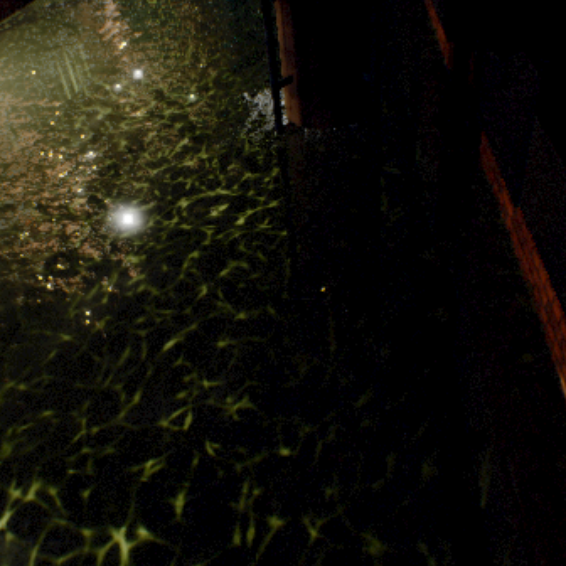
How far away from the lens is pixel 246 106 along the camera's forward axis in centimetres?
1616

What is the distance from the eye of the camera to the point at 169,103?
16.6m

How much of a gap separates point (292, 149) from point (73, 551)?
580 centimetres

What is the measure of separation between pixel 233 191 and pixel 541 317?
9754 mm

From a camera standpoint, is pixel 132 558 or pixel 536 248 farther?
pixel 132 558

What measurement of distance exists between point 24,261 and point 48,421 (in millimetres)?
4056

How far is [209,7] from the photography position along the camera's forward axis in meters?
18.2

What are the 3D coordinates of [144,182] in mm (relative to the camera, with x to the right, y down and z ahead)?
(-3649, -2647, 13393)

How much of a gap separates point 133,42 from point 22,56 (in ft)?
25.9

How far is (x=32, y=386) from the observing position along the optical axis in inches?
354

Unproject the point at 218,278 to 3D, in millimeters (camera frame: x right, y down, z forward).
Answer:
(-1331, -152, 10567)

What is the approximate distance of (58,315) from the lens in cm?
1008

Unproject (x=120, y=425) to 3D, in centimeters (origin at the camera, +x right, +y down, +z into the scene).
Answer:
(-253, 210, 836)

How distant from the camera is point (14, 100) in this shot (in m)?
12.7

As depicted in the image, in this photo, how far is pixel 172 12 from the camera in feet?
63.8

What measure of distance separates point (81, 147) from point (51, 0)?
4576 millimetres

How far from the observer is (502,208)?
15.3ft

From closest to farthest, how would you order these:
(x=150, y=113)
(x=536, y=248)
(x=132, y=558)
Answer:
1. (x=536, y=248)
2. (x=132, y=558)
3. (x=150, y=113)

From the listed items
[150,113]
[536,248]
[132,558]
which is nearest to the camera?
[536,248]

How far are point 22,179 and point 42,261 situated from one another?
3.06 meters

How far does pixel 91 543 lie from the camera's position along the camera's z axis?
7.18 meters
